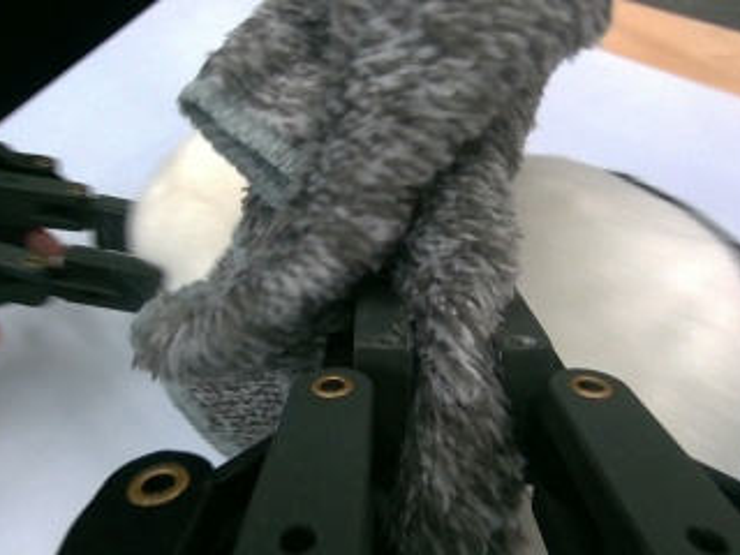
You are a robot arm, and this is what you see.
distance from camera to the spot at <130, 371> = 279 mm.
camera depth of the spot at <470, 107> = 82 mm.
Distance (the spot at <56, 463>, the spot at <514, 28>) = 294 mm.
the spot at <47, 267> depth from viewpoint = 183 mm.
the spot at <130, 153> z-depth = 359 mm.
